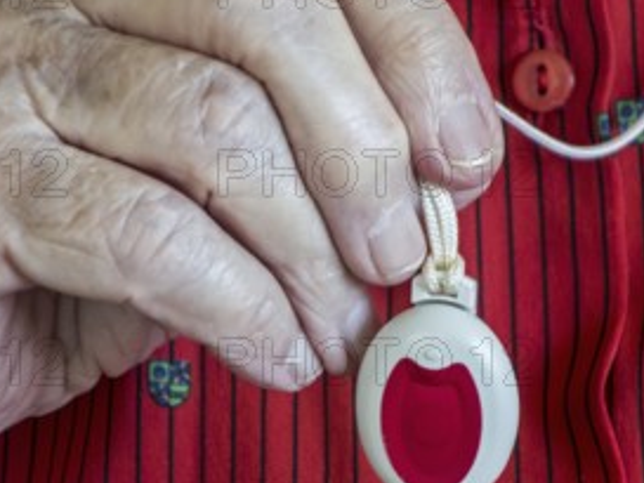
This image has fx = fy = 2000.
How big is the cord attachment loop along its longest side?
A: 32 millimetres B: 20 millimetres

B

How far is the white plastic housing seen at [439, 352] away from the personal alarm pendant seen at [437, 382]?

6 millimetres

